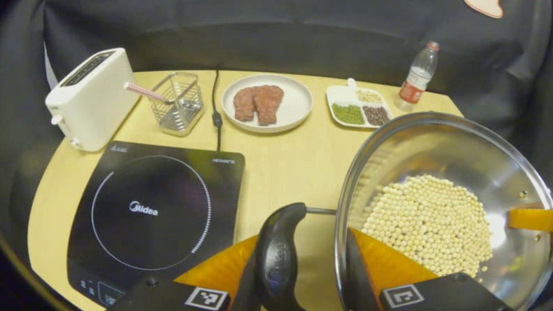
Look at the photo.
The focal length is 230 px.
What's nearer the camera in this picture, the point at (x=358, y=116) or the round shiny metal pot located at (x=448, y=161)? Answer in JSON.
Answer: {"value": "round shiny metal pot located at (x=448, y=161)"}
Along the optical axis, what's the offset from the point at (x=350, y=283) to the point at (x=449, y=140) in cm? Answer in JSON.
Answer: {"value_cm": 11}
Who is nearer to the camera, the point at (x=234, y=8) or the point at (x=396, y=214)? Answer in JSON.
Answer: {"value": "point at (x=396, y=214)"}
Let me check the distance from the point at (x=170, y=146) to the round shiny metal pot located at (x=448, y=161). I need it in cm. Answer in JSON.
Answer: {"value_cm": 38}
